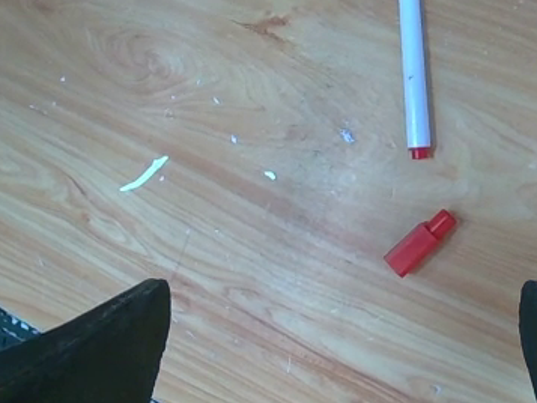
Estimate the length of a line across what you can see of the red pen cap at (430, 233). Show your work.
Physical span ≈ 3.4 cm
Edges: (393, 267), (451, 215)
Apparent span = √((451 − 393)² + (267 − 215)²) = 78 px
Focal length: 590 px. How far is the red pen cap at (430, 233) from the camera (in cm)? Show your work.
Distance = focal length × physical span ÷ apparent span = 590 × 3.4 ÷ 78 = 25.7 cm
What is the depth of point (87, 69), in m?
0.311
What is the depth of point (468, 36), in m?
0.253
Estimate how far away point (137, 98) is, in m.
0.303
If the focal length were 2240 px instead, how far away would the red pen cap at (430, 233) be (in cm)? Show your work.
Distance = focal length × physical span ÷ apparent span = 2240 × 3.4 ÷ 78 = 97.6 cm
